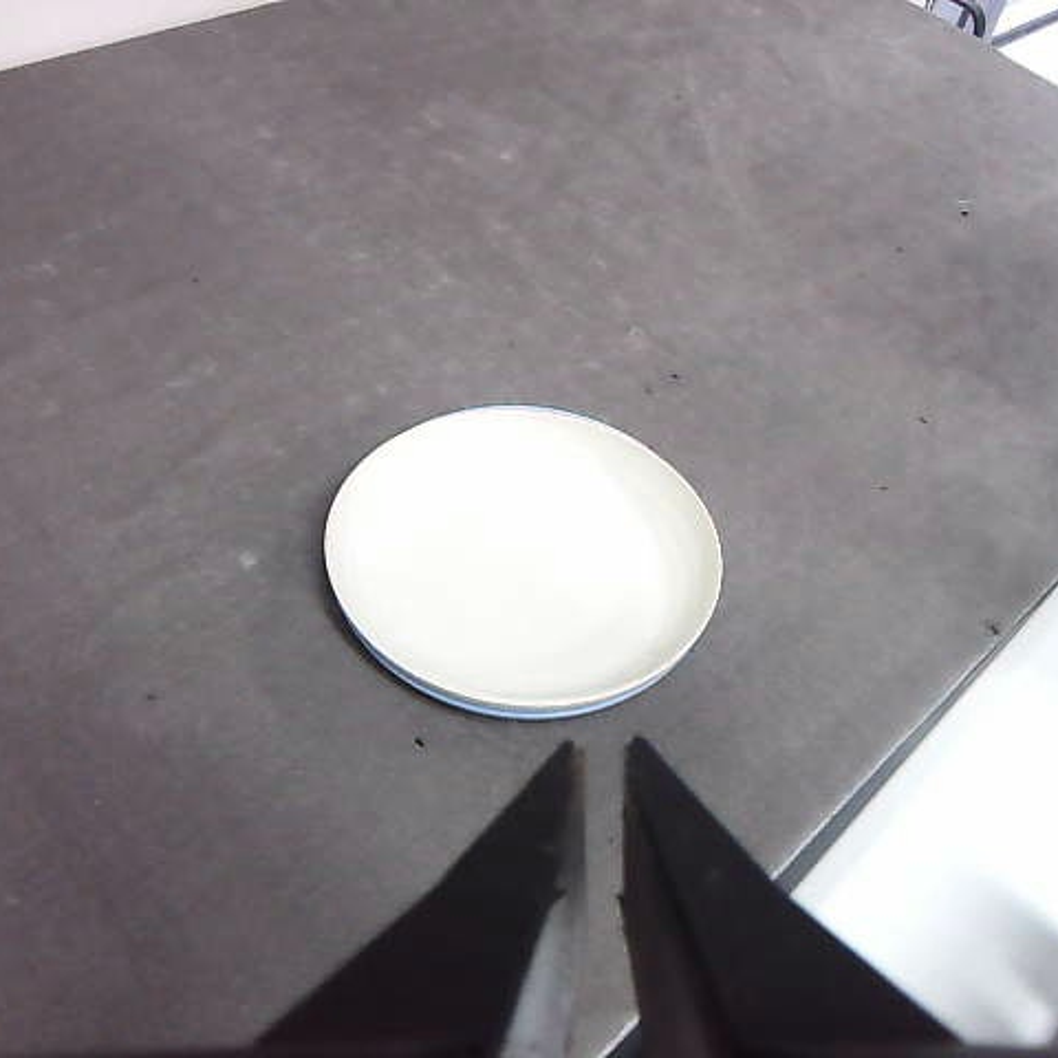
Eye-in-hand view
[request] The blue plate located at x=459, y=699 less wide than 400 millimeters? (Y/N)
[reply] Y
[request] Roughly how far is the blue plate located at x=459, y=699 from the white plate located at x=523, y=554 in the actual scene, in mm? Roughly is fine. Leave out the unit.
[reply] 93
[request] Does the white plate located at x=523, y=554 measure less than 300 millimeters from side to side? (Y/N)
[reply] Y
[request] Find the distance between the desk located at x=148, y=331 and the camera. Use mm. Roughly is fine. Leave out the unit.
[reply] 604
